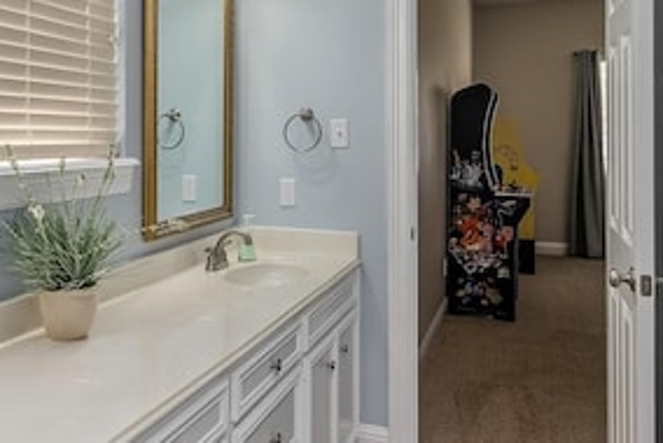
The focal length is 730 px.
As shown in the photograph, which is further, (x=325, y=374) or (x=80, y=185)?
(x=325, y=374)

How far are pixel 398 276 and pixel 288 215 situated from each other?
484 mm

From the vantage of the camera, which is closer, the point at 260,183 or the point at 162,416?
the point at 162,416

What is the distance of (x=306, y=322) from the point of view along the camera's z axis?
226 cm

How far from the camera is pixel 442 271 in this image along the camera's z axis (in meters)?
5.43

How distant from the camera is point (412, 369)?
299 cm

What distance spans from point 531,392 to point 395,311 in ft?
4.10

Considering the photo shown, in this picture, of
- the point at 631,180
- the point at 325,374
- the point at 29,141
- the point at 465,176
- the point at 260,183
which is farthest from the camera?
the point at 465,176

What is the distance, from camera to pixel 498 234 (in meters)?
5.34

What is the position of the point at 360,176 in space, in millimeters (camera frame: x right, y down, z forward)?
(100, -184, 2906)

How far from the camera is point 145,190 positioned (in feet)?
7.48

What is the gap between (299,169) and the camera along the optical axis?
9.70ft

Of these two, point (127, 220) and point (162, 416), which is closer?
point (162, 416)

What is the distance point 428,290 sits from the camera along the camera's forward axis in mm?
4641

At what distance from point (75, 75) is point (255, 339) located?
88 centimetres

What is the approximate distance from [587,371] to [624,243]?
2.09 meters

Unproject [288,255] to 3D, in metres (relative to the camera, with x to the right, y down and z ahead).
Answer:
(-0.18, 0.13, 2.92)

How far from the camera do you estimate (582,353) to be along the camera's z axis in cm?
457

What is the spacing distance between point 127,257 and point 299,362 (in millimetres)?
606

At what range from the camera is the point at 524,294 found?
6116 mm

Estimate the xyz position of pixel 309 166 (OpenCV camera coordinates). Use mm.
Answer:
(-99, -224, 2948)

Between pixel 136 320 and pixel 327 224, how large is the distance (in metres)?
1.20

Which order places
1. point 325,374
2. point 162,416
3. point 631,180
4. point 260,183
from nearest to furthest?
point 162,416
point 631,180
point 325,374
point 260,183
